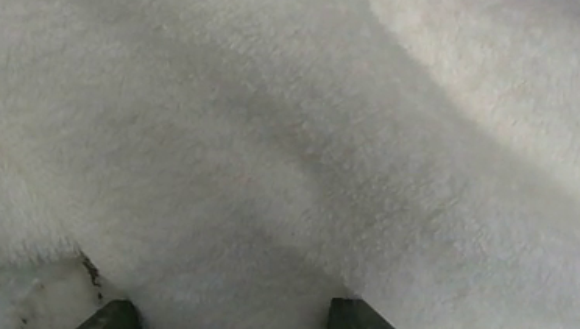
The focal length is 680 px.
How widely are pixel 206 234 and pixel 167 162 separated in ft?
0.056

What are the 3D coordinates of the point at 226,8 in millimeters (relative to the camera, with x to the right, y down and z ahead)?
(-11, -27, 121)

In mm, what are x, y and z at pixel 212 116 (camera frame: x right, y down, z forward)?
(-15, -9, 131)

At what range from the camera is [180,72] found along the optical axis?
12.8 centimetres

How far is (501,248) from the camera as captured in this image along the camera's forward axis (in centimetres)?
14.2

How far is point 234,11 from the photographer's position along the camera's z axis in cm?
12.2

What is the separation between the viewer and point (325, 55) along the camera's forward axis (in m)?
0.128

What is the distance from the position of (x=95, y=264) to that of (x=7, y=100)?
0.038 metres

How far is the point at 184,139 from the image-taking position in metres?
0.133

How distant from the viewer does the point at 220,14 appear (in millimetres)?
122

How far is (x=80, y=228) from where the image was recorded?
138mm

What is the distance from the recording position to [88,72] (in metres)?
0.127

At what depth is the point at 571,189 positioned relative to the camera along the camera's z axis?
0.147 meters

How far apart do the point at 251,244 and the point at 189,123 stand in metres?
0.028

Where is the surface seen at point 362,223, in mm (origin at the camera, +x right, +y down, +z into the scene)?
(15, 12, 140)

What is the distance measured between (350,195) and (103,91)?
0.171 ft

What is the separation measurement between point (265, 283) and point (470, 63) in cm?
6.2
